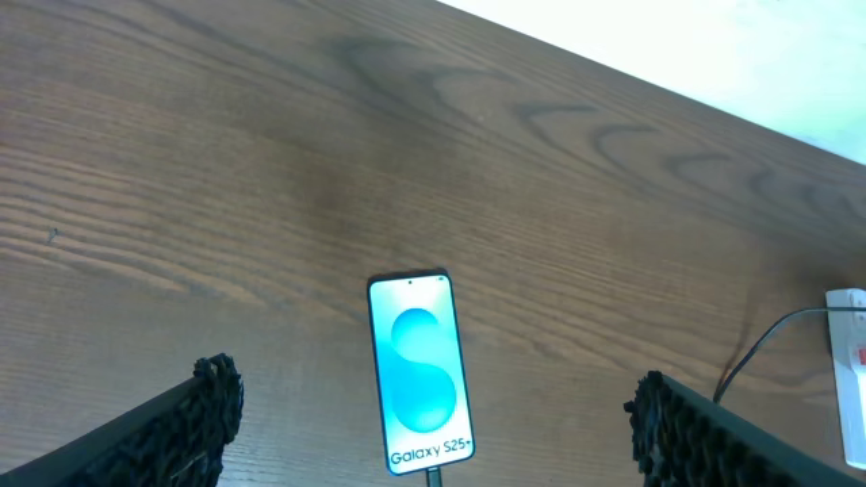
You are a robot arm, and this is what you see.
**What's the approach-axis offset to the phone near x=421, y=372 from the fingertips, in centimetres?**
About 21.2 centimetres.

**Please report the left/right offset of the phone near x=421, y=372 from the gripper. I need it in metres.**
0.012 metres left.

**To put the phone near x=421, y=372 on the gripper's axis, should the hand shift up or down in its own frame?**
Down.

